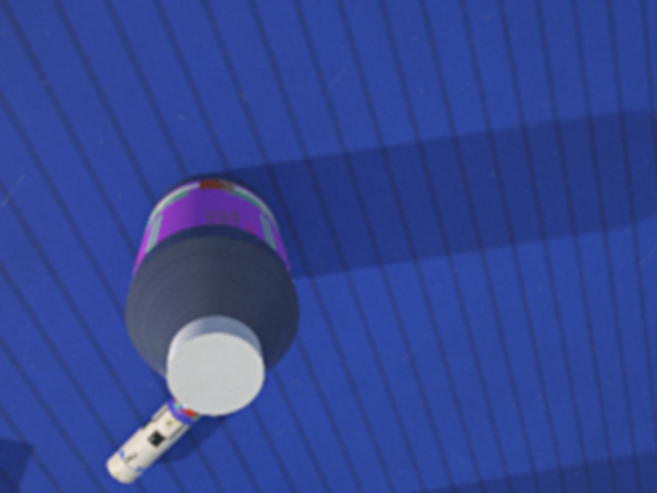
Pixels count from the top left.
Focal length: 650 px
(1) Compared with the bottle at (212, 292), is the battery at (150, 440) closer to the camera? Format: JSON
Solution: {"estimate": false}
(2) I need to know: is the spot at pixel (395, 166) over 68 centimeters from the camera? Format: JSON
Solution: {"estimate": false}
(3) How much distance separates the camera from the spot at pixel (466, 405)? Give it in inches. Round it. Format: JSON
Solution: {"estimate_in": 16}
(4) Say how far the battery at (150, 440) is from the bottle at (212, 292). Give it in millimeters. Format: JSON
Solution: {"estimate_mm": 177}
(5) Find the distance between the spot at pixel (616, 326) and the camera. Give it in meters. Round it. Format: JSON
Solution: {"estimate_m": 0.42}
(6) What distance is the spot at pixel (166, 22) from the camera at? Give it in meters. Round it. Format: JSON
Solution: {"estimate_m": 0.32}
